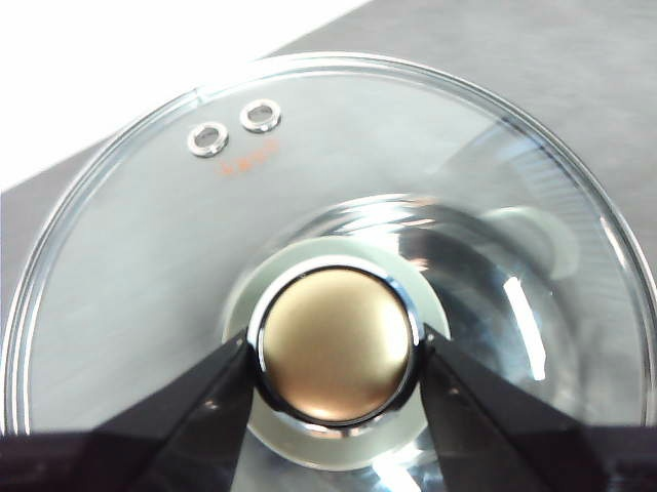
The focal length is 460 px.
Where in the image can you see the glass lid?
(155, 257)

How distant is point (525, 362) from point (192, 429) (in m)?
0.170

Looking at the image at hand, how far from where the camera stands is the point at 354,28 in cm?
65.2

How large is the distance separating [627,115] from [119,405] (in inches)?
25.03

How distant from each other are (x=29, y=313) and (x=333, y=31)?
0.598 meters

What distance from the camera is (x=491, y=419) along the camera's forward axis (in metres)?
0.082

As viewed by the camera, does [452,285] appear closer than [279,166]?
Yes

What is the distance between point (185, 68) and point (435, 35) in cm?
33.3

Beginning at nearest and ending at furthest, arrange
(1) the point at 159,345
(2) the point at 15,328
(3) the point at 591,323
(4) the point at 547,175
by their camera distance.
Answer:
(2) the point at 15,328 < (4) the point at 547,175 < (3) the point at 591,323 < (1) the point at 159,345

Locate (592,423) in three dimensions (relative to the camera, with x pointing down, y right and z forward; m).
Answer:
(0.086, 0.125, 0.228)

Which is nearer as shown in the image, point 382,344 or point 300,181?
point 382,344

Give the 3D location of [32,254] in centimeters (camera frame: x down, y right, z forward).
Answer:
(0.3, -10.9, 16.8)

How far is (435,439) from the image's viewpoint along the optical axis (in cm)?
11.1

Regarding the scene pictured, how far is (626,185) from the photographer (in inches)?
20.03

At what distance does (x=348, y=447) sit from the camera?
0.117 metres

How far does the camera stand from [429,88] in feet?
0.666

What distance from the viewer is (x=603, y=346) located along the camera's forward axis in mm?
244

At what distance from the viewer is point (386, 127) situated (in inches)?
21.91
